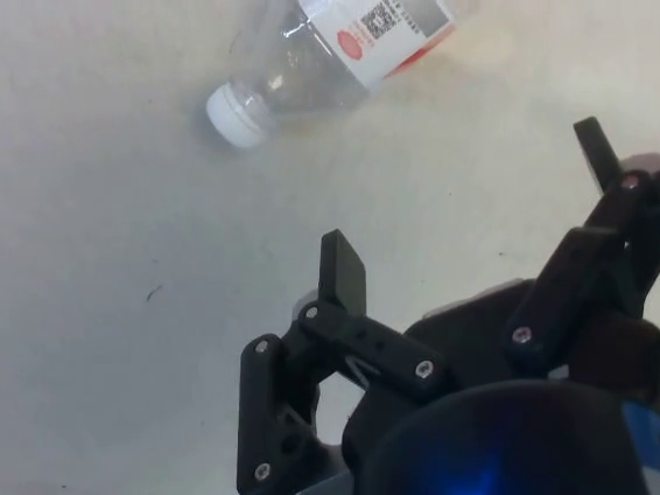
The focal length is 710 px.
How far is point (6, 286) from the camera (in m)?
0.443
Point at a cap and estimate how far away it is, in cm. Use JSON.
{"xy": [237, 127], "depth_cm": 34.2}
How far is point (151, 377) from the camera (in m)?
0.502
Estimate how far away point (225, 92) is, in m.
0.340
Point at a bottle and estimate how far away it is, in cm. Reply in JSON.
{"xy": [322, 53], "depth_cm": 30.9}
